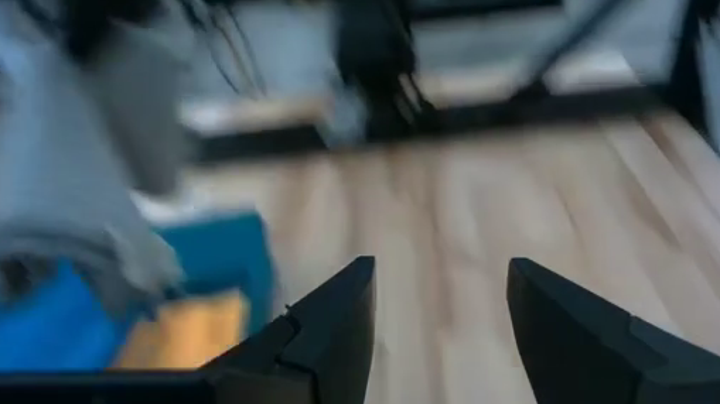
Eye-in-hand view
Does dragging the blue cloth seen at (47, 334) leftward take it away from the middle of the image?
Yes
If the image were cropped to keep only x < width / 2, would the part of the blue cloth seen at (47, 334) be cut out?
No
